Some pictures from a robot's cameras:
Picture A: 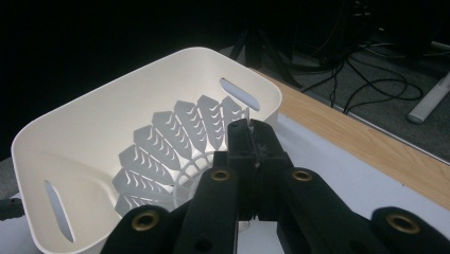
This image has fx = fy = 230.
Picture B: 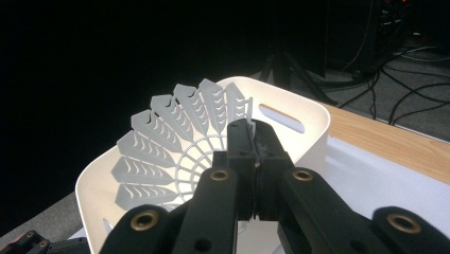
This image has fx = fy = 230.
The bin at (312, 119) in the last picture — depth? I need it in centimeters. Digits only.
27.4

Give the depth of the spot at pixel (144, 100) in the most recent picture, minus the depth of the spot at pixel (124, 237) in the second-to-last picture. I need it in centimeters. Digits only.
119.8

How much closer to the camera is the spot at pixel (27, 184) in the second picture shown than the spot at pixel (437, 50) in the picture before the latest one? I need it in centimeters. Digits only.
45.6

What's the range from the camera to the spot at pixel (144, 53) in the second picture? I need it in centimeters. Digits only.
114.4

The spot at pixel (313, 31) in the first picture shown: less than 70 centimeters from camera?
no

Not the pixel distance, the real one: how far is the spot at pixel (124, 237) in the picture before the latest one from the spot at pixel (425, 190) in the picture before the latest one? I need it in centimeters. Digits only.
43.5

